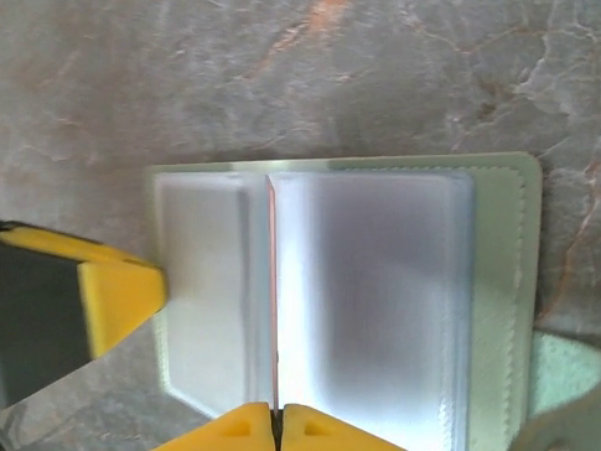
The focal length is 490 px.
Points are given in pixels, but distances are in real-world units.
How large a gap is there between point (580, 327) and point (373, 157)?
0.067 m

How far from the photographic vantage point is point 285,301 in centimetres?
16.0

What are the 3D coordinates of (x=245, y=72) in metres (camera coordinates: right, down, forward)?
(-0.019, -0.052, 0.168)

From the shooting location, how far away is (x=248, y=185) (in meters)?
0.162

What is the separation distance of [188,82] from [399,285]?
11.3cm

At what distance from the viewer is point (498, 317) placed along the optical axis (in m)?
0.121

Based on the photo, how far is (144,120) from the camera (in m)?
0.211

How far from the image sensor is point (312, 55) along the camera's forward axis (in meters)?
0.149

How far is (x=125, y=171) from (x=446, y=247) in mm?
159

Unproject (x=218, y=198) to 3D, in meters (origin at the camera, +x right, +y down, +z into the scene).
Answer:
(-0.029, -0.009, 0.172)

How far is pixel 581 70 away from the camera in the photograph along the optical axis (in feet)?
0.342

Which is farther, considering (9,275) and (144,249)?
(144,249)

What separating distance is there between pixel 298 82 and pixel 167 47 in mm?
71

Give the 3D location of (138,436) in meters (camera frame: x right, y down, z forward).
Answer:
(-0.088, 0.115, 0.254)

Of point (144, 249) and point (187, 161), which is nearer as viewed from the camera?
point (187, 161)

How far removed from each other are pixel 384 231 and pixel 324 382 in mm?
54

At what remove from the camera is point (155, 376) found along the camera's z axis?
23.3 centimetres

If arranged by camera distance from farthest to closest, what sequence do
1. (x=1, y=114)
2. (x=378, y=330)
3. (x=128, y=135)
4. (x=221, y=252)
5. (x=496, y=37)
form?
(x=1, y=114), (x=128, y=135), (x=221, y=252), (x=378, y=330), (x=496, y=37)

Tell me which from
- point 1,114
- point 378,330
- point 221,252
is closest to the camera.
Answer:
point 378,330

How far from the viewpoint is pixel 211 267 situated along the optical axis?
0.586 ft

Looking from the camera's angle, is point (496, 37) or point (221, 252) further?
point (221, 252)

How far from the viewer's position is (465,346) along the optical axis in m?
0.128

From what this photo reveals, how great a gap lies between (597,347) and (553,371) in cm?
1.2
